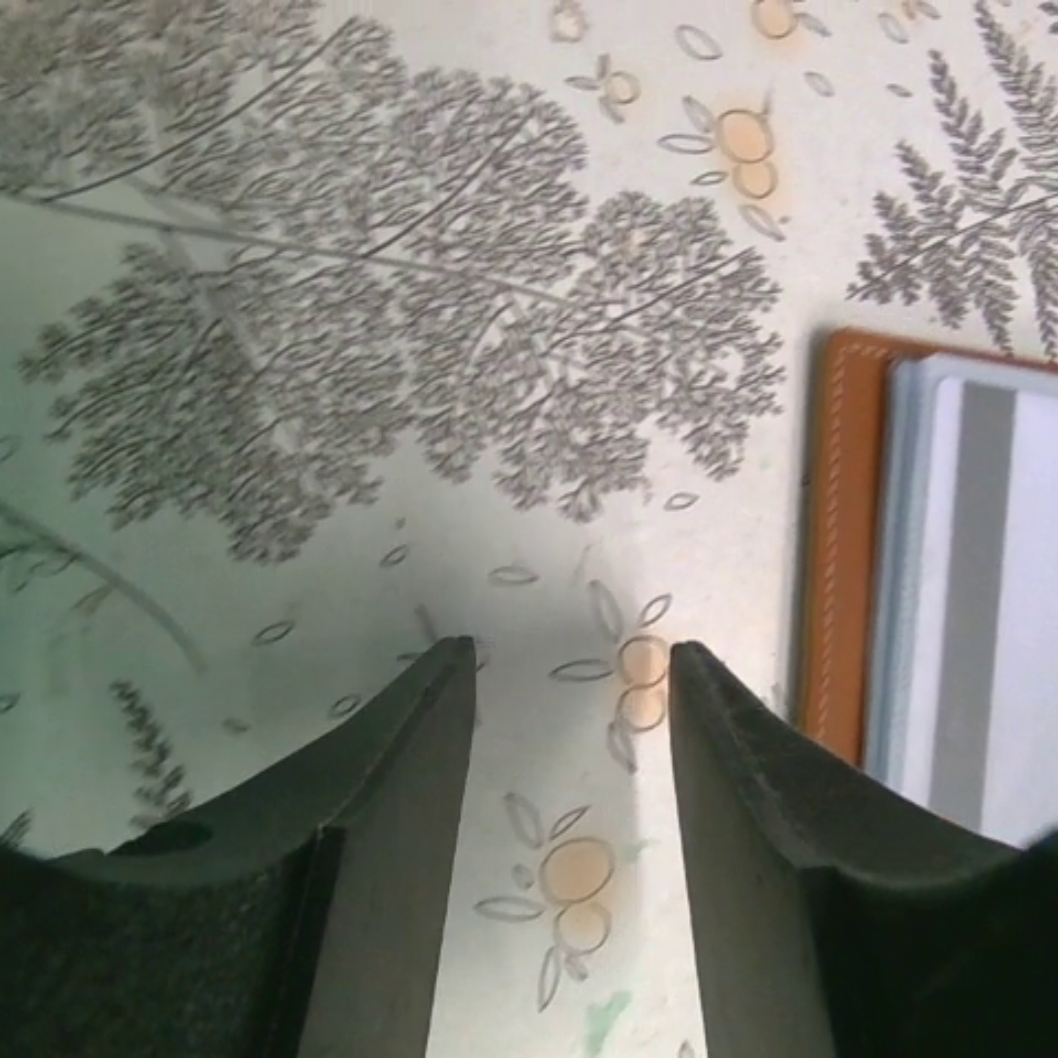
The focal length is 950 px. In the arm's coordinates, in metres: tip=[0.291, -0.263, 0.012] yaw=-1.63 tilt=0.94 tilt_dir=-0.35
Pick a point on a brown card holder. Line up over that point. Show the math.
Brown card holder: at (865, 353)
Spot straight below the gripper: (554, 652)
Offset right in the image ≈ 0.059 m
Offset up in the image ≈ 0.053 m
Image right, in the arm's axes = (cos(yaw), sin(yaw)) = (cos(-1.63), sin(-1.63)) = (-0.059, -0.998)
Image up, in the arm's axes = (-sin(yaw), cos(yaw)) = (0.998, -0.059)
Move = offset right * image right + offset up * image up = 0.059 * (-0.059, -0.998) + 0.053 * (0.998, -0.059) = (0.049, -0.062) m
New position = tip + move = (0.291, -0.263) + (0.049, -0.062) = (0.340, -0.325) m
Length of the move = sqrt(0.049^2 + (-0.062)^2) = 0.079 m
Lined up before moving (within 0.02 m)? 0.079 >= 0.02, so no
